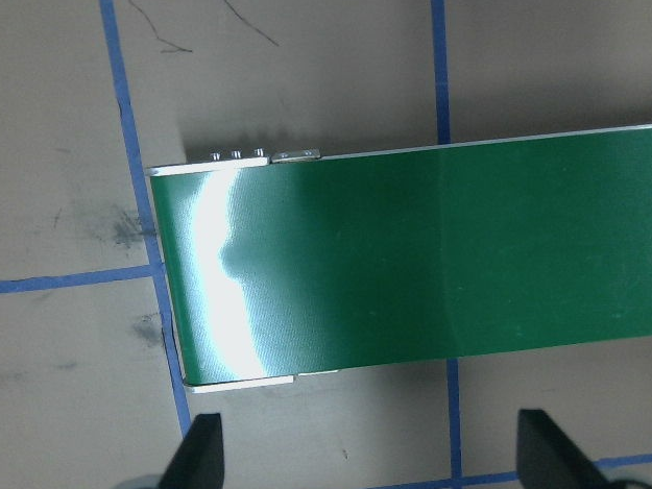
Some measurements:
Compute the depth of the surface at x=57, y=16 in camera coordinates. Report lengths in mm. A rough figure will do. 353 mm
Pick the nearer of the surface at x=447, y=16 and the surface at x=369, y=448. the surface at x=447, y=16
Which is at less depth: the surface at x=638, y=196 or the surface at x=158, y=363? the surface at x=638, y=196
